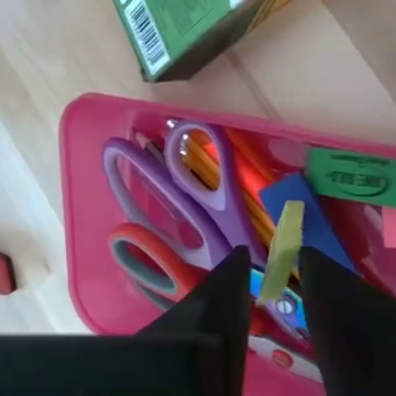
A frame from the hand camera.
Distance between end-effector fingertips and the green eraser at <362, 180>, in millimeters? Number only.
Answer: 53
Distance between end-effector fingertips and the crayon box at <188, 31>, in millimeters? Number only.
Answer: 100
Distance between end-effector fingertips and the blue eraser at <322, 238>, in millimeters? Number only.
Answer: 42
